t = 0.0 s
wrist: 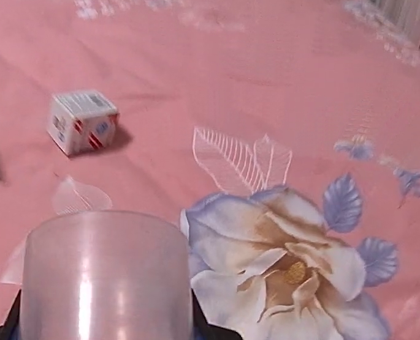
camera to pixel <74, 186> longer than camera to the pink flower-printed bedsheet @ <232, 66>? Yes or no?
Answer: No
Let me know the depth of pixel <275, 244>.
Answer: 312 millimeters.
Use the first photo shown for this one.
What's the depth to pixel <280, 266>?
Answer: The depth is 301 millimeters.
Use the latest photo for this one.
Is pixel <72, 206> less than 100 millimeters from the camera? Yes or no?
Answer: No
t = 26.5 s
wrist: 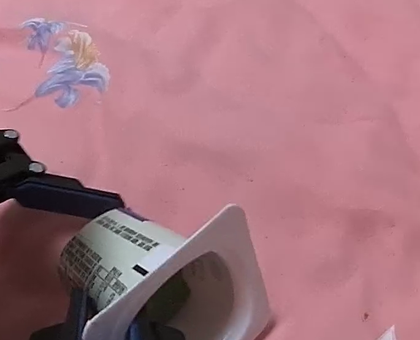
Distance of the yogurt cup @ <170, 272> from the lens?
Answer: It's roughly 101 millimeters from the lens.
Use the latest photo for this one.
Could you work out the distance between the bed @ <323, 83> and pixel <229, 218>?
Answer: It comes to 147 millimeters.
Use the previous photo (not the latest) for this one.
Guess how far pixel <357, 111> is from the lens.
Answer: Depth: 483 millimeters.
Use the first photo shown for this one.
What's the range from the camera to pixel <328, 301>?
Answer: That's 289 millimeters.
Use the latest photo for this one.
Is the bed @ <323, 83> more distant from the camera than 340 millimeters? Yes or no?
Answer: No
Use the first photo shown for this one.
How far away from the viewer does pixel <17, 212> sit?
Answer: It's about 297 millimeters away.
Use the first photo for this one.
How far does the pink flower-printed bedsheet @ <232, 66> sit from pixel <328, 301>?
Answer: Around 338 millimeters.
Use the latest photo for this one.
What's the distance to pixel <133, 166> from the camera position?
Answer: It's 201 millimeters away.
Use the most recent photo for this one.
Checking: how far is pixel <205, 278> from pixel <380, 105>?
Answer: My estimate is 154 millimeters.
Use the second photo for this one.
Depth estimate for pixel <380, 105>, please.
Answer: Estimated at 211 millimeters.
